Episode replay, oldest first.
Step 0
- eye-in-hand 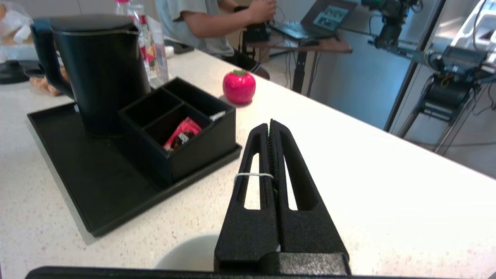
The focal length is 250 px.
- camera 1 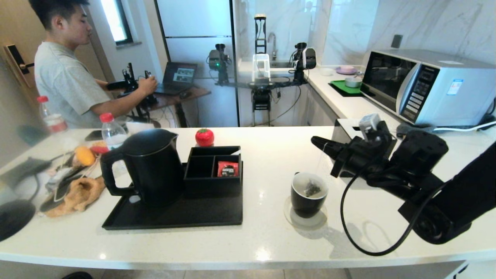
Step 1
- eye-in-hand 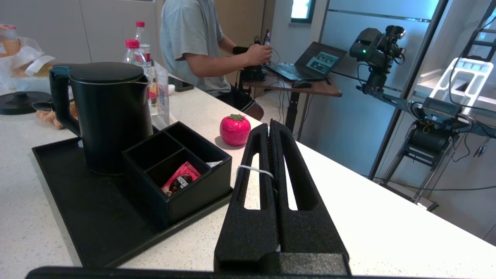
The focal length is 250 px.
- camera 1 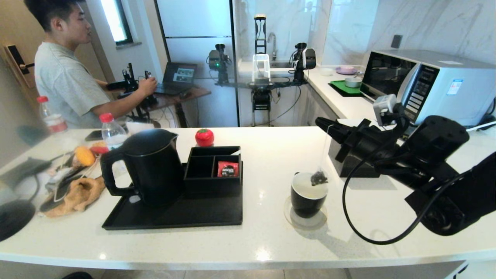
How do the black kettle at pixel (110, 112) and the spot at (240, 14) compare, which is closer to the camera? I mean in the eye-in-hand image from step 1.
the black kettle at pixel (110, 112)

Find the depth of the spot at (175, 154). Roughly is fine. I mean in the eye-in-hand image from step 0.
325 mm

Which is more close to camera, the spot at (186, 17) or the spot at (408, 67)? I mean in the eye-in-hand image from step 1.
the spot at (186, 17)

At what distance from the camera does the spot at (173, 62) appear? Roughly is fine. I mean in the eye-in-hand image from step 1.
1229 mm

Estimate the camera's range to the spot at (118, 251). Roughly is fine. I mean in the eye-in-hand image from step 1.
338 mm

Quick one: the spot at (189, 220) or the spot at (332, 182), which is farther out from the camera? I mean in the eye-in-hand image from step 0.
the spot at (332, 182)

